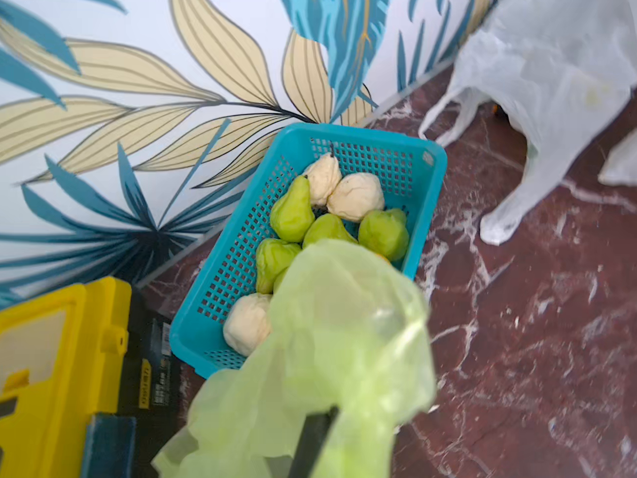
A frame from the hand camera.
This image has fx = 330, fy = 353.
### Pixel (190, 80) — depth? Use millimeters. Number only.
453

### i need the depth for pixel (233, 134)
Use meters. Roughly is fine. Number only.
0.54

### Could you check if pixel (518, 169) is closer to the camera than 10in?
No.

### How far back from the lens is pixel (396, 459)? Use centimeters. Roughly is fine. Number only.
39

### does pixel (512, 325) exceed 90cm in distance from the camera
No.

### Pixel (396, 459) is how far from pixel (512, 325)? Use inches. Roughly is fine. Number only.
8

